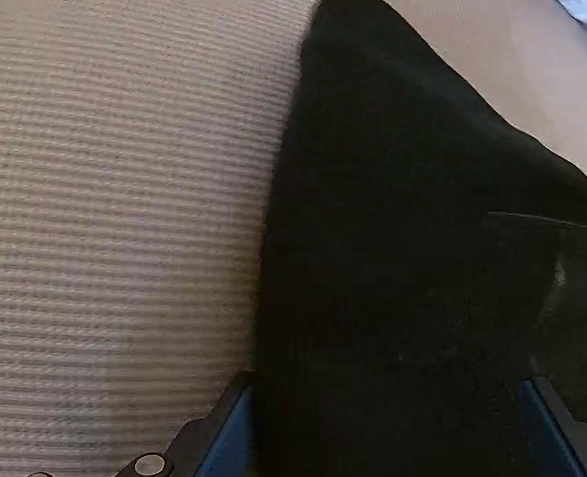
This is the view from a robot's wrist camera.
Query: Compute the depth of the beige woven mattress at x=42, y=213 in camera coordinates. [cm] No need to be exact. Number only.
Result: 11
Query: Depth to point x=424, y=335, please. [cm] No need to be exact. Number only.
Result: 13
Query: I need to know which is nearer the camera, point x=240, y=469 or point x=420, y=97.
Result: point x=240, y=469
